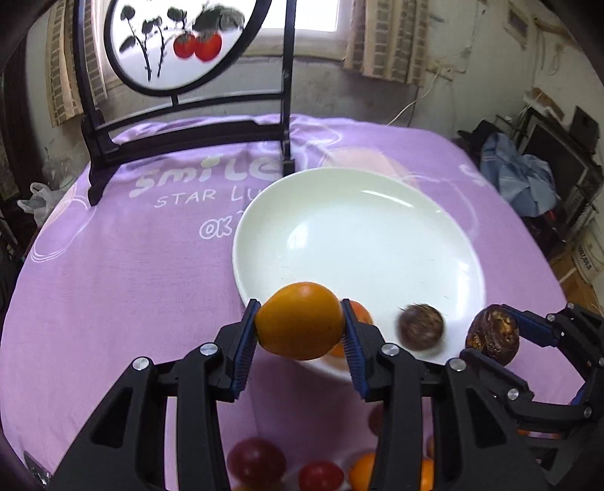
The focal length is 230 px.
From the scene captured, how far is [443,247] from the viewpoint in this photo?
237mm

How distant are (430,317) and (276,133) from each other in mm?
320

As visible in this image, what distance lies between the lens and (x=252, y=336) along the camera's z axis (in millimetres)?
96

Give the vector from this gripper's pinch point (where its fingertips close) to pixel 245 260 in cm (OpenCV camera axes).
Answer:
(-4.5, -2.5, 6.2)

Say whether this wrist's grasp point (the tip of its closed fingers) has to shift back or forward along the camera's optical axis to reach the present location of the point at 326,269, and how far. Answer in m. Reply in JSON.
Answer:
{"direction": "forward", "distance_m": 0.089}

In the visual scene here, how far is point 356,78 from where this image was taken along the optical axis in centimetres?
75.9

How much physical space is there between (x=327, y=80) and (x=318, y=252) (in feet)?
2.895

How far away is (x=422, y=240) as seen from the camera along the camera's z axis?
0.248m

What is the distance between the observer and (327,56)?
0.674m

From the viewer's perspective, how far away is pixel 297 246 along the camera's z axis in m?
0.233

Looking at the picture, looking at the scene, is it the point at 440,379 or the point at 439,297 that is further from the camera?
the point at 439,297

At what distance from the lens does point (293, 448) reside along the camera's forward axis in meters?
0.121

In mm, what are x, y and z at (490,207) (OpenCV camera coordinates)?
(346, -74, 306)

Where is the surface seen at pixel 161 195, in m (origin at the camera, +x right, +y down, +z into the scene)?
(-0.188, -0.073, 0.273)

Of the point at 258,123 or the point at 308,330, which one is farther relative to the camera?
the point at 258,123

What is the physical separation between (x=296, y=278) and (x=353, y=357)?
130 millimetres

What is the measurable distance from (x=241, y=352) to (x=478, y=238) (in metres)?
0.335

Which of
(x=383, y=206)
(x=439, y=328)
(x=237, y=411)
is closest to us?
(x=237, y=411)

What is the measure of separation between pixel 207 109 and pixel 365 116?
699 mm

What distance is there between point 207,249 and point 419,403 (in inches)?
8.79

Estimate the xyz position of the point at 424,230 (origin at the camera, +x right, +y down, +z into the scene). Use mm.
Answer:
(155, -22, 256)

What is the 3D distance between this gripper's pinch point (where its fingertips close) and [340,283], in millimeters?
89

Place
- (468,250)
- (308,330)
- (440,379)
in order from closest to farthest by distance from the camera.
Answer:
(440,379) → (308,330) → (468,250)

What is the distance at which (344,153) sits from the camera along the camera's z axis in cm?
35.4

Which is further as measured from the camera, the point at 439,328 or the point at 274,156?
the point at 274,156

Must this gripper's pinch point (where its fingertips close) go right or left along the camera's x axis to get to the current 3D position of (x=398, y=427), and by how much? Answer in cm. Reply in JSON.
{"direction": "right", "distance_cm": 2.6}

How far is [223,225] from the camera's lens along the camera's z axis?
0.247 m
